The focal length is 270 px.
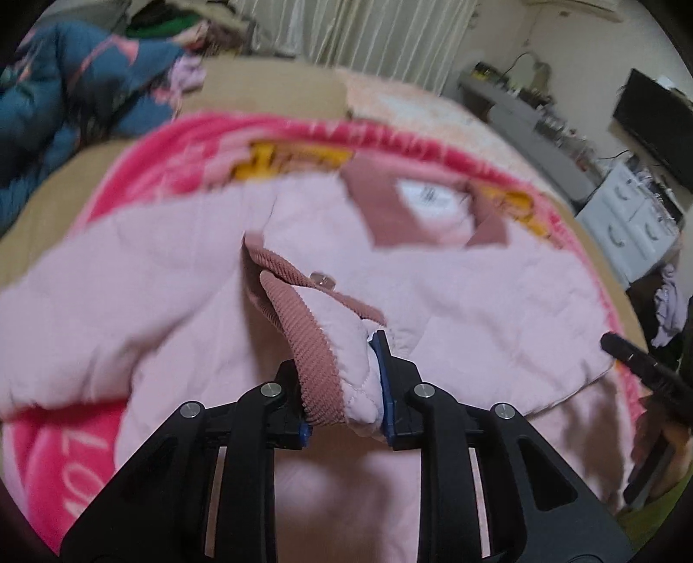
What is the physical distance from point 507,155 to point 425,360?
3.010ft

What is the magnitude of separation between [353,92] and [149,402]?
93.5cm

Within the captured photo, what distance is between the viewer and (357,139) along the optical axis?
0.404 meters

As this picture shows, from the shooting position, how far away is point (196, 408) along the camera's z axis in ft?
0.221

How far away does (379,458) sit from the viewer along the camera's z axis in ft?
0.437

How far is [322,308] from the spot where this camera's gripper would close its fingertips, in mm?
36

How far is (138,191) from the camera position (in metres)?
0.246

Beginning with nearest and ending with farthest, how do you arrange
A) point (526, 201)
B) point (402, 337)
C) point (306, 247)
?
1. point (402, 337)
2. point (306, 247)
3. point (526, 201)

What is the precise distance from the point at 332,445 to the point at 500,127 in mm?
2267

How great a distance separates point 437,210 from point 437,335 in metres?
0.187

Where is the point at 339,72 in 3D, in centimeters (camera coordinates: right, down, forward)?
(-2.8, -95.9, 99.5)

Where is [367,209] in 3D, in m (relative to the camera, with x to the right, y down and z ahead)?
(0.021, -0.066, 0.259)

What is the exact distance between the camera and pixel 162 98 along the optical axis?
1.267ft

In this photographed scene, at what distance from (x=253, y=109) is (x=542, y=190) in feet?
2.740

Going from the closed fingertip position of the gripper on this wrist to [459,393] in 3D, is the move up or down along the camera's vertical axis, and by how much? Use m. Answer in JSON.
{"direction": "down", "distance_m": 0.042}

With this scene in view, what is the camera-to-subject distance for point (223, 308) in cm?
16.5

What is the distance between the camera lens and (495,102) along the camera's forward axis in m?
1.594

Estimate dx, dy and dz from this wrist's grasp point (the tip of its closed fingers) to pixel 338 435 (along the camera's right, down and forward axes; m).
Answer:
(-0.004, 0.060, 0.008)

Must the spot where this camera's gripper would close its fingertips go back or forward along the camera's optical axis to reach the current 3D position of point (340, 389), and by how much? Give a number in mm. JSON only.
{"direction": "back", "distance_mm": 52}

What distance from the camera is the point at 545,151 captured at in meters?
1.233

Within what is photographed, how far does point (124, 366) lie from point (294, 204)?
200 millimetres

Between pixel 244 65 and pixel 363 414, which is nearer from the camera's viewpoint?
pixel 363 414

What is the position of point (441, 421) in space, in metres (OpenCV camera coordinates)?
(0.027, 0.041, 0.064)

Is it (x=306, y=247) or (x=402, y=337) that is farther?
(x=306, y=247)

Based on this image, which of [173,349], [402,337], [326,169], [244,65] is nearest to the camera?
[173,349]

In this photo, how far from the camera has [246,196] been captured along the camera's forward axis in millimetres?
240
